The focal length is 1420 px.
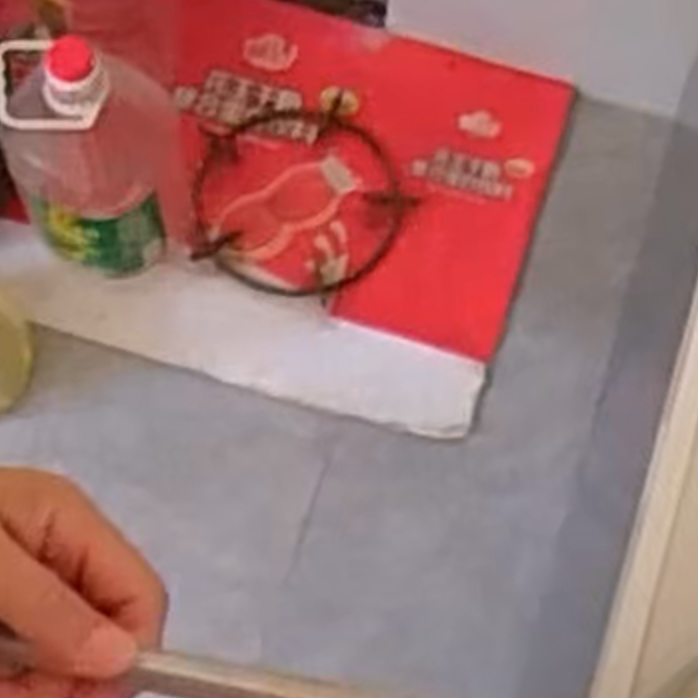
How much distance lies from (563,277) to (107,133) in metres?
0.481

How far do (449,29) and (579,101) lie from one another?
0.510ft

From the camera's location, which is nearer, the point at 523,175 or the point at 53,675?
the point at 53,675

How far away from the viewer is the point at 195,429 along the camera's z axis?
139.1 cm

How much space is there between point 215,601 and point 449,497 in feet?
0.797

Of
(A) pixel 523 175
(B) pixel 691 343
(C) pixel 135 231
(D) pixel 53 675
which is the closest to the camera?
(D) pixel 53 675

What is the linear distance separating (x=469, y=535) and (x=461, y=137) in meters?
0.424

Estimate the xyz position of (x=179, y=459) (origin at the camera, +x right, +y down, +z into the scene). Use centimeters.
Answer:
(-16.6, 10.7, 138.1)

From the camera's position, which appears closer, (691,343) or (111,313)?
(691,343)

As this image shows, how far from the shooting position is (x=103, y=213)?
127.3cm

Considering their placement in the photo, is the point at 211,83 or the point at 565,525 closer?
the point at 565,525

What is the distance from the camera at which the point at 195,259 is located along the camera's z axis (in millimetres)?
1437

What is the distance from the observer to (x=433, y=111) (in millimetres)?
1499

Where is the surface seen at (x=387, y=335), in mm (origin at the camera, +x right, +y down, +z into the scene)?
(38, -14, 1421)

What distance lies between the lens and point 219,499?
1.367m

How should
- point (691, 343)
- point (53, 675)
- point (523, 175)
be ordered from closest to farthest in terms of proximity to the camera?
point (53, 675) < point (691, 343) < point (523, 175)

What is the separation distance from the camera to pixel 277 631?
1327 mm

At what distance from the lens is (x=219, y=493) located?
1.368 m

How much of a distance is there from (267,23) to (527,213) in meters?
0.346

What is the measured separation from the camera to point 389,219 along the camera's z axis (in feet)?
4.830

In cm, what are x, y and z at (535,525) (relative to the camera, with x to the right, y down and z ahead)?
(17.3, 16.4, 133.3)

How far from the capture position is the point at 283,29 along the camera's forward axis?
1.516 metres

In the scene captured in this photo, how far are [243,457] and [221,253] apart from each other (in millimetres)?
214
